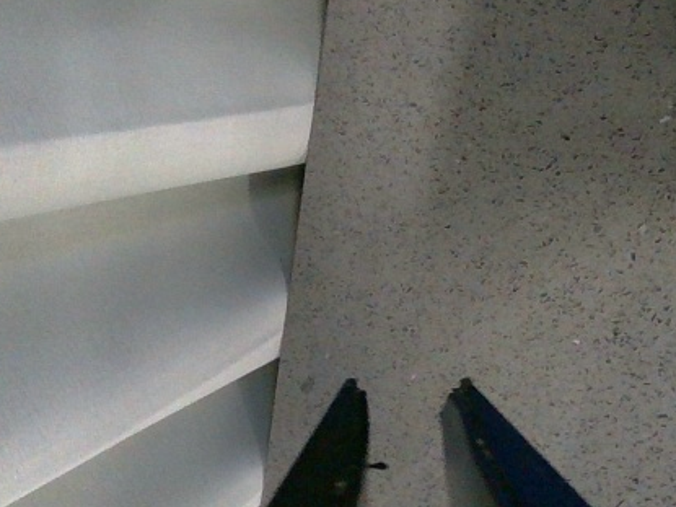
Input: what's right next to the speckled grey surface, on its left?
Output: pale, slanted overlapping panels or folds
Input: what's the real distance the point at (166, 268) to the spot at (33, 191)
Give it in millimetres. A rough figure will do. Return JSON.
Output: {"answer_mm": 115}
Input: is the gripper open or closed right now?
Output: The gripper is open, with a gap between its two dark fingertips.
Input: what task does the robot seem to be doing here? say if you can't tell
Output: can't tell, nothing is being handled
